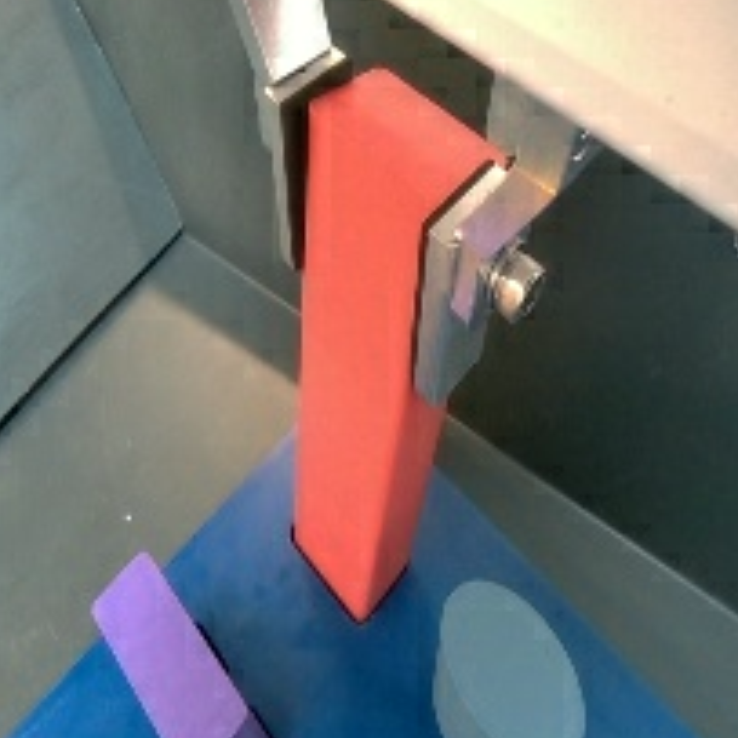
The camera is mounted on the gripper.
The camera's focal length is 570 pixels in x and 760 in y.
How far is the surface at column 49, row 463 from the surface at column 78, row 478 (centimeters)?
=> Approx. 2.0 cm
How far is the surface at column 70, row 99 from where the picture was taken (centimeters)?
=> Approx. 35.2 cm
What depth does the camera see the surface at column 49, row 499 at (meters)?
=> Approx. 0.292 m
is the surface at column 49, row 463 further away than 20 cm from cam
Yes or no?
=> Yes
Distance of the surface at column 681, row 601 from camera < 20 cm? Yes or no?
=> No
